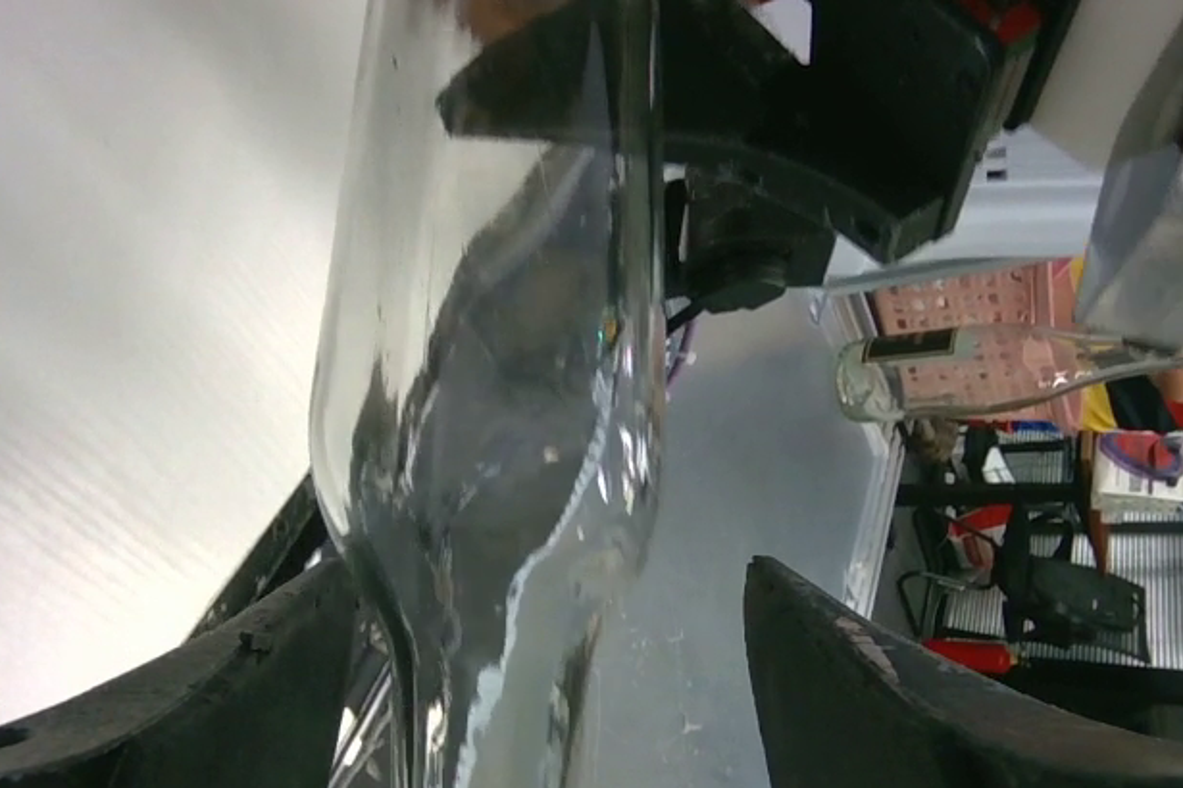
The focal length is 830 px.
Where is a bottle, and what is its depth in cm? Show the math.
Position in the image: (960, 373)
Opposite edges: (1026, 325), (1032, 403)
Apparent size = sqrt((1032 - 1026)^2 + (403 - 325)^2) = 78 px
Actual size: about 7.4 cm
Depth = focal length * actual size / apparent size = 830 * 7.4 / 78 = 78.7 cm
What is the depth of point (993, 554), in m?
3.777
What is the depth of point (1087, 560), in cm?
358.0
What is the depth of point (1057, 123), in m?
0.154
